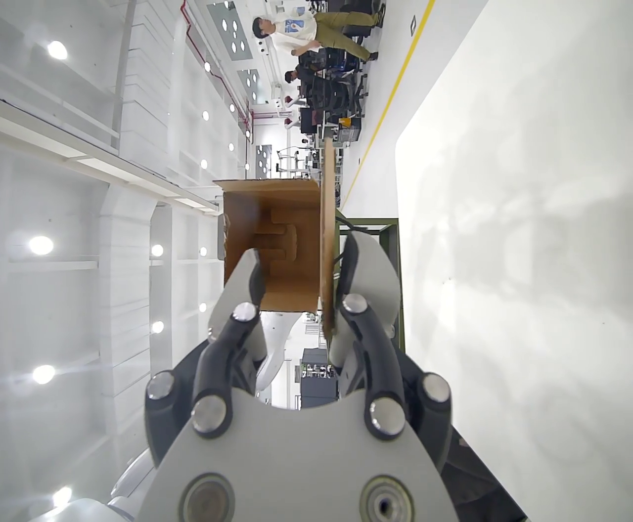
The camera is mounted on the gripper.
Camera-to-point x=182, y=154 range?
Point x=182, y=154 is at a depth of 4.47 metres.
How far off is point x=182, y=154 from point x=70, y=90?
Going straight from point x=70, y=90 to point x=182, y=154 covers 1.89 metres.
Quick one: depth of point x=508, y=49?
Point x=508, y=49 lies at roughly 0.23 metres from the camera.
